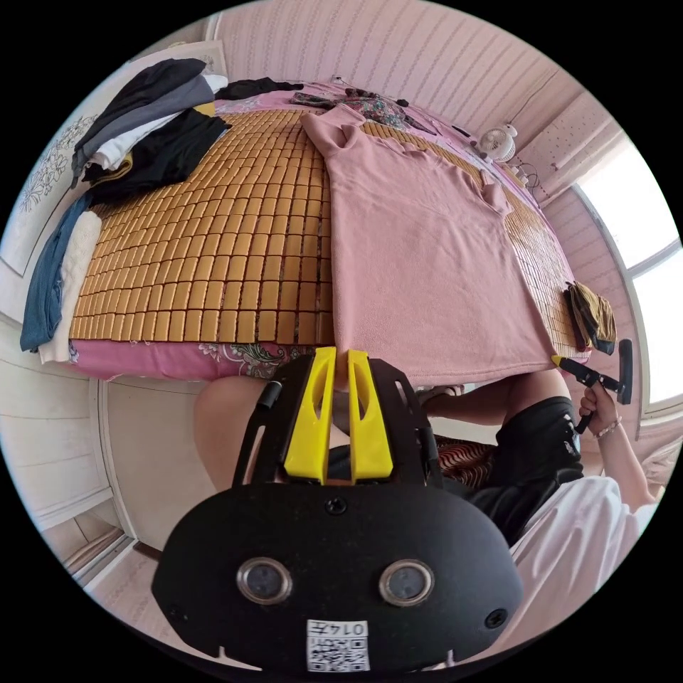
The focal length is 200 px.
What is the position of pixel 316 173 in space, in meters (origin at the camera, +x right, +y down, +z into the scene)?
(-0.058, -0.362, 0.319)

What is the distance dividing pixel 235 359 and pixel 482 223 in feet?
2.118

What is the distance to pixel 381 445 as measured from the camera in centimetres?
6.9

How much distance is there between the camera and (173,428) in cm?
61.3

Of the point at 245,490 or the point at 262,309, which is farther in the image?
the point at 262,309

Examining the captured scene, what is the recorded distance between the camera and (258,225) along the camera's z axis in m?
0.263

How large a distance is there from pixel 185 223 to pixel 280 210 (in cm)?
17.1

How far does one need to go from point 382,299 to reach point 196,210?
362 mm

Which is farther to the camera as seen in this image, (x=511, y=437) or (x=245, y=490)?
(x=511, y=437)

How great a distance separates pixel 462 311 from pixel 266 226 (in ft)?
1.145

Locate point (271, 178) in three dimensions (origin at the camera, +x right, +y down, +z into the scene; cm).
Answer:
(-14.3, -32.7, 28.9)

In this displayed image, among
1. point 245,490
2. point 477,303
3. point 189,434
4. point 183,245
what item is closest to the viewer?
point 245,490

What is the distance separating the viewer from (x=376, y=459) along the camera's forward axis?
64 millimetres

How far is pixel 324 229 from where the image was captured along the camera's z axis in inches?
11.26

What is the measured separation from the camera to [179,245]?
22.5cm

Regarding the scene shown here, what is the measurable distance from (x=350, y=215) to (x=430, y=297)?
18.7cm

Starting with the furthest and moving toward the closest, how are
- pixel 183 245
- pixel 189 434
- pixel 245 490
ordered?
pixel 189 434, pixel 183 245, pixel 245 490

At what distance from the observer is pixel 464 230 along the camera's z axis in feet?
1.203

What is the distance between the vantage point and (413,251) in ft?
0.992

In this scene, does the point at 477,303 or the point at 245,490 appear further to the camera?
the point at 477,303

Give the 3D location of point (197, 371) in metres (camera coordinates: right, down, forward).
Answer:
(-0.210, 0.034, 0.238)

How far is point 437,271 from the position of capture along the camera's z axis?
0.306m

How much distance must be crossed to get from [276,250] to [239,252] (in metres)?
0.056
